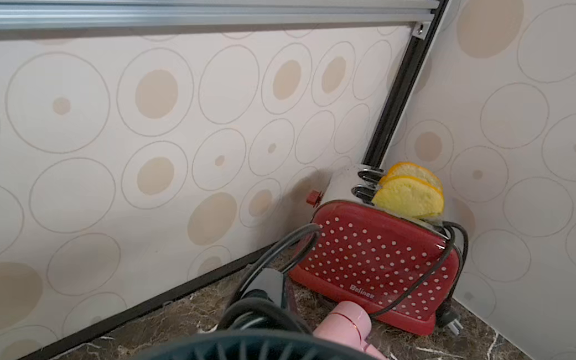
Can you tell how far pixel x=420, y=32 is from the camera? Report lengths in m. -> about 0.776 metres
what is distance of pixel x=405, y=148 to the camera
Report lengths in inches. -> about 34.5 inches
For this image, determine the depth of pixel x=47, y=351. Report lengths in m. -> about 0.483 metres
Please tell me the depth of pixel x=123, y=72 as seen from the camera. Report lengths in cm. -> about 42.4 centimetres
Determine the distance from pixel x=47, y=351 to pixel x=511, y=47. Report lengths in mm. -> about 877 millimetres
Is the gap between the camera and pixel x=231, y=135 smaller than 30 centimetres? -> no
